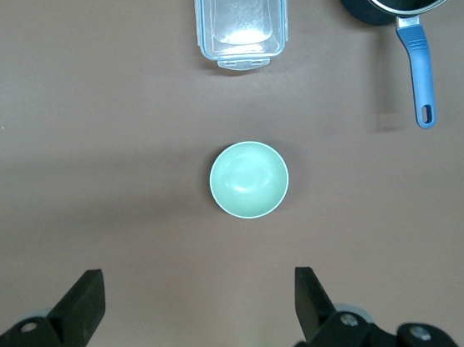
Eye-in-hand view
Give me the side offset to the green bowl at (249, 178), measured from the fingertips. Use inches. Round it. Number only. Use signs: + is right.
3
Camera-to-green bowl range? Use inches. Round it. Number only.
23
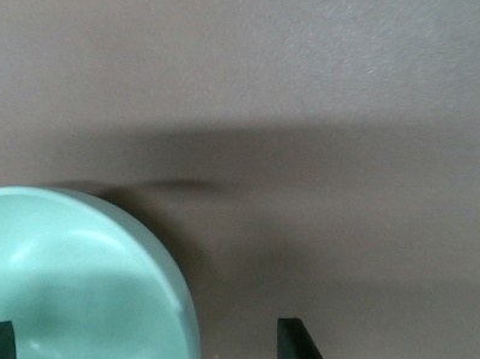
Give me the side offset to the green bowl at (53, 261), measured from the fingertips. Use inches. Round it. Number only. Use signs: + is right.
-2
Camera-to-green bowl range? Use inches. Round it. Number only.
9
